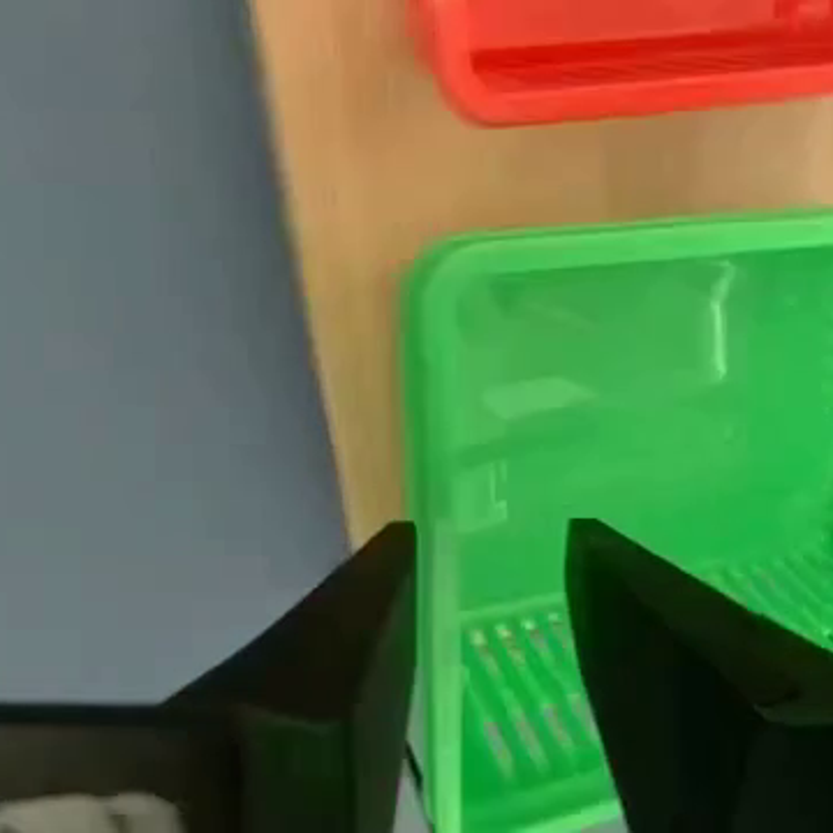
State whether the green basket at 762,440 appears left or right of the gripper.
right

In gripper-forward terms, how far away is the green basket at 762,440 from the tips, in cm? Roughly is fine. Digits only.
9

